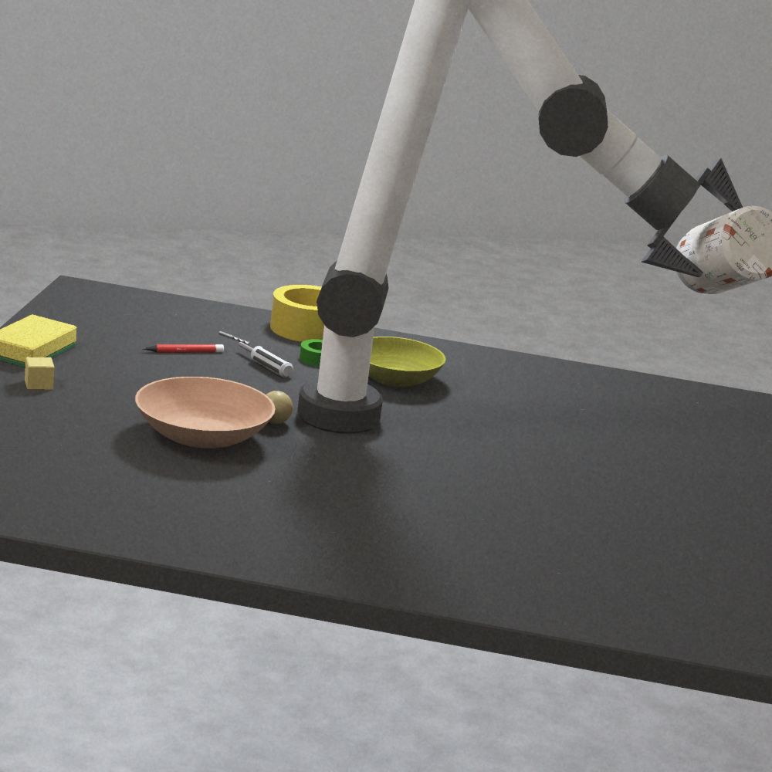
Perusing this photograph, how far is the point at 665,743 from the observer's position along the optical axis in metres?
3.04

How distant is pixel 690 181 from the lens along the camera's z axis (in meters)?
2.02

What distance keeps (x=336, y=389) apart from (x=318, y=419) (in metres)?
0.04

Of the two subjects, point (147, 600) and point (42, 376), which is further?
point (147, 600)

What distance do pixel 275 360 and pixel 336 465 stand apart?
28.1 centimetres

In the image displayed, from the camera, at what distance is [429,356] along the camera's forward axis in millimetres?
2349

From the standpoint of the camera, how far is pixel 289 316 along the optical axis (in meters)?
2.41

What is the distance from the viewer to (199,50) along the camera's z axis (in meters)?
5.29

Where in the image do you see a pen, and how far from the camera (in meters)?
(187, 348), 2.318 meters

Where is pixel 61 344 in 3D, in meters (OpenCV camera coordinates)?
(-0.416, -0.053, 2.260)

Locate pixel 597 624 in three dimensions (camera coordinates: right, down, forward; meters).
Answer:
(0.211, 0.238, 1.761)

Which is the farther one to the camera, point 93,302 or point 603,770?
point 603,770

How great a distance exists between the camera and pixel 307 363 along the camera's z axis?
2.34 m

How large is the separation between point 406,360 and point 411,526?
0.48 metres

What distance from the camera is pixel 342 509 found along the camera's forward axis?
1.94m

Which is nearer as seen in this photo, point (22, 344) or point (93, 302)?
point (22, 344)

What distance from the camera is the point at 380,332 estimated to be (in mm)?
2490

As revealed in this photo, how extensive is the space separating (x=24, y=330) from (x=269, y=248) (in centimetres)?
318.4
